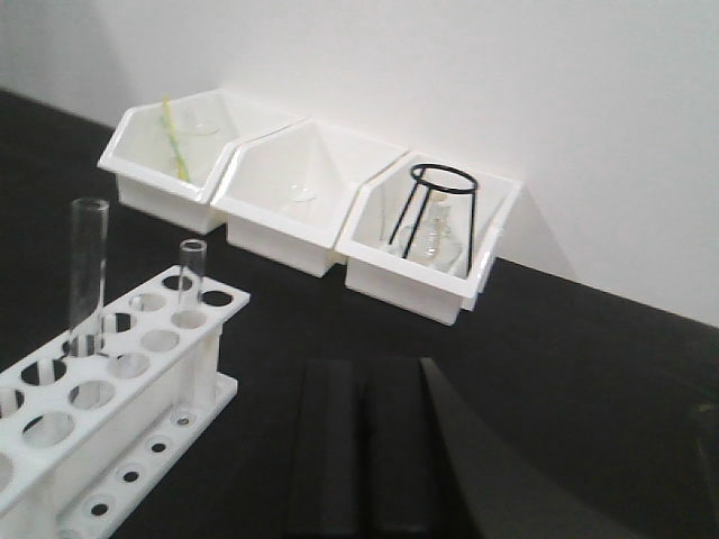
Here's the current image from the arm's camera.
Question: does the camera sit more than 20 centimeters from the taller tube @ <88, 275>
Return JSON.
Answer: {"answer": true}

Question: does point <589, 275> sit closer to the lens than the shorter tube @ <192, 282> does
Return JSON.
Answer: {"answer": false}

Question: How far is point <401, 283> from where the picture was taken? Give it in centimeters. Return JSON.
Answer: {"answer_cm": 60.9}

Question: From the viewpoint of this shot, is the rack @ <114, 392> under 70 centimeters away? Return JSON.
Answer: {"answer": true}

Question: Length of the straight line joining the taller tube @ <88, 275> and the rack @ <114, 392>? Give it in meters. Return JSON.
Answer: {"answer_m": 0.068}

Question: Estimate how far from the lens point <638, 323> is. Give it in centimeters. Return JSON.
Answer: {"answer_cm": 71.9}

